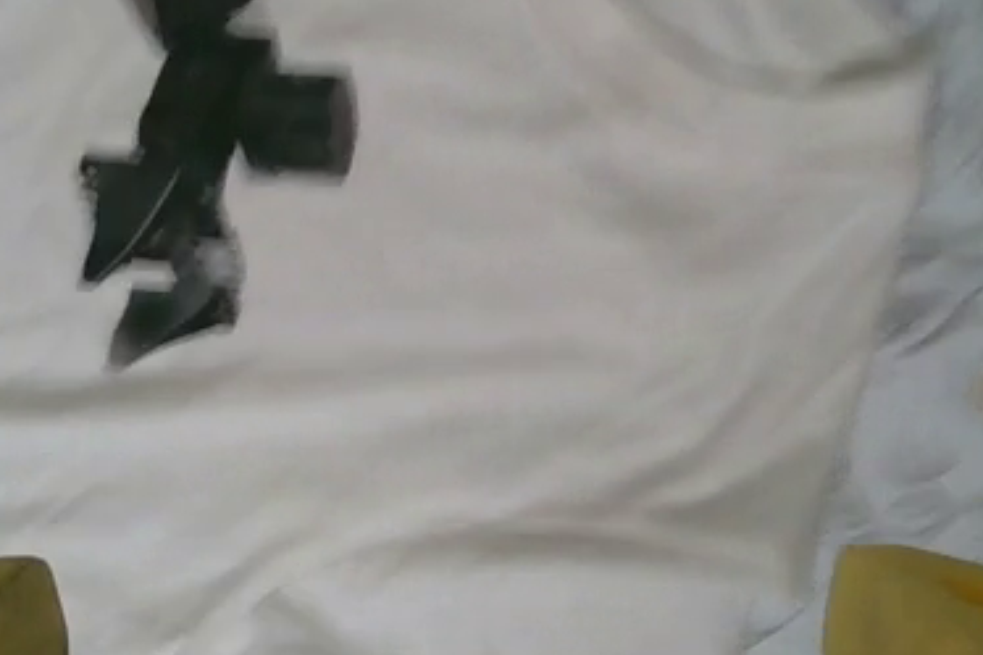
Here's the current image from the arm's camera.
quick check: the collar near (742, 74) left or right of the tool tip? Right.
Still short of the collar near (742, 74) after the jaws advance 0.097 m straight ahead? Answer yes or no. Yes.
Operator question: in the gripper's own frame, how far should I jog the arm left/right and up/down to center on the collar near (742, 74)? Right by 0.091 m, down by 0.021 m.
